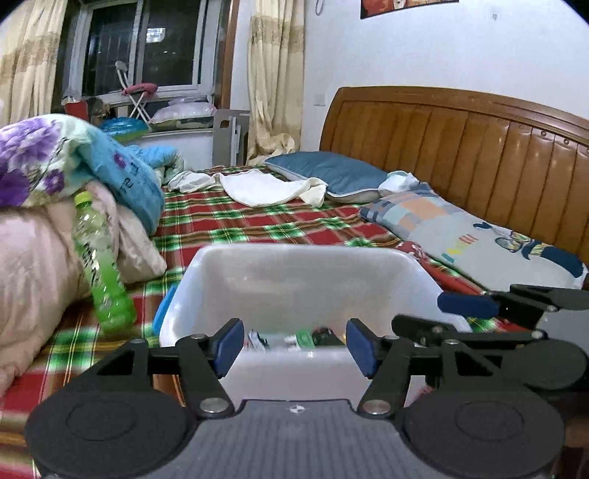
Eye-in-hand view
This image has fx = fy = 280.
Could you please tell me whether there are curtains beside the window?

Yes, there are curtains beside the window.

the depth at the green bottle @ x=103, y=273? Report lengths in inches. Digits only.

12.6

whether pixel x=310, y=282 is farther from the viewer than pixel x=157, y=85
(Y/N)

N.

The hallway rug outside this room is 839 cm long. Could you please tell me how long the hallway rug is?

839 cm

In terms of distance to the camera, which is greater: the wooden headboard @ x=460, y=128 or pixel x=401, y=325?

wooden headboard @ x=460, y=128

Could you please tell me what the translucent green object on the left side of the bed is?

A plastic bottle

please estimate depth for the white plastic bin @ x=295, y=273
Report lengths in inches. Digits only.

13.5

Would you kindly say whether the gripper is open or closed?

The gripper is open.

